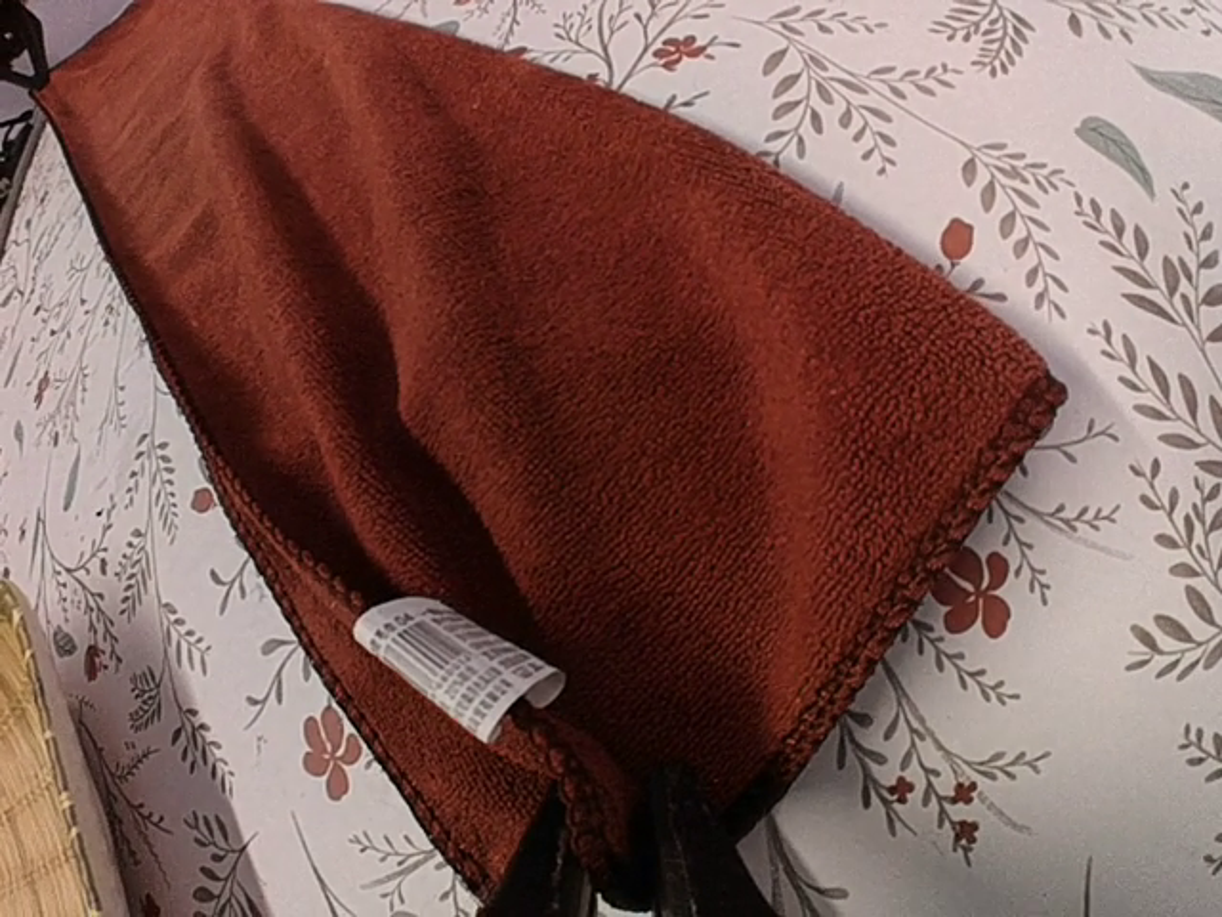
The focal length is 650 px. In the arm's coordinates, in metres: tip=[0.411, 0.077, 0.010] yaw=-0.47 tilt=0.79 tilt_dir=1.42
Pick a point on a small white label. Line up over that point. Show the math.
Small white label: at (472, 673)
Where the gripper would land: (633, 780)
Offset right in the picture ~ -0.012 m
Offset up in the picture ~ 0.019 m
Picture right, in the arm's axes = (cos(yaw), sin(yaw)) = (cos(-0.47), sin(-0.47)) = (0.892, -0.453)
Picture up, in the arm's axes = (-sin(yaw), cos(yaw)) = (0.453, 0.892)
Move = offset right * picture right + offset up * picture up = -0.012 * (0.892, -0.453) + 0.019 * (0.453, 0.892) = (-0.002, 0.022) m
New position = tip + move = (0.411, 0.077) + (-0.002, 0.022) = (0.409, 0.099) m
Length of the move = sqrt((-0.002)**2 + 0.022**2) = 0.022 m
Lined up to begin with (within 0.02 m)? 0.022 >= 0.02, so no
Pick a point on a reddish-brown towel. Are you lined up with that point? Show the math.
Reddish-brown towel: at (516, 352)
Where the gripper would land: (633, 780)
Offset right in the picture ~ -0.019 m
Offset up in the picture ~ 0.077 m
Picture right, in the arm's axes = (cos(yaw), sin(yaw)) = (cos(-0.47), sin(-0.47)) = (0.892, -0.453)
Picture up, in the arm's axes = (-sin(yaw), cos(yaw)) = (0.453, 0.892)
Move = offset right * picture right + offset up * picture up = -0.019 * (0.892, -0.453) + 0.077 * (0.453, 0.892) = (0.018, 0.077) m
New position = tip + move = (0.411, 0.077) + (0.018, 0.077) = (0.429, 0.154) m
Length of the move = sqrt(0.018**2 + 0.077**2) = 0.079 m
Lined up (within 0.02 m)? 0.079 >= 0.02, so no
